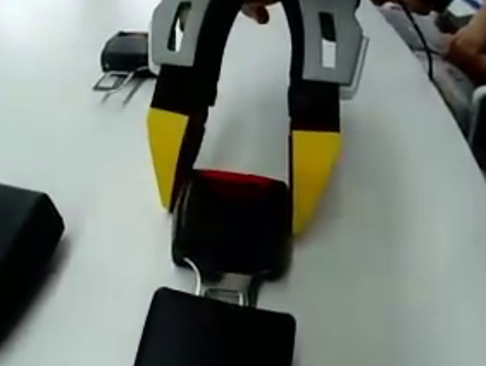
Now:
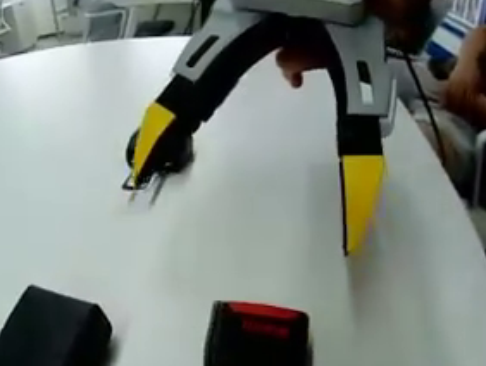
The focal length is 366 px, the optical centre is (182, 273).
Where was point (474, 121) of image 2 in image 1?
[474, 76]
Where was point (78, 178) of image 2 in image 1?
[48, 86]
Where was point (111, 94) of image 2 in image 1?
[92, 13]
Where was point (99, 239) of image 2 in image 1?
[62, 140]
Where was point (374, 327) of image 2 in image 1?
[367, 241]
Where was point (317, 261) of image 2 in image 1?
hidden
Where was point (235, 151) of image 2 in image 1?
hidden
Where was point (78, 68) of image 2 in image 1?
out of view
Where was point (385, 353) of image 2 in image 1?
[379, 270]
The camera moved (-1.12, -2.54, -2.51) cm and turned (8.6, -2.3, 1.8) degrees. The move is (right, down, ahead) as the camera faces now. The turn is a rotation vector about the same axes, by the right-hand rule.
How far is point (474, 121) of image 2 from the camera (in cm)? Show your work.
Match in image 1: (474, 76)
Lens distortion: too large to triangulate
Depth ≈ 60.6 cm
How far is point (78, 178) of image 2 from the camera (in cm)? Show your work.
Match in image 1: (48, 86)
Lens distortion: too large to triangulate
Depth ≈ 30.2 cm
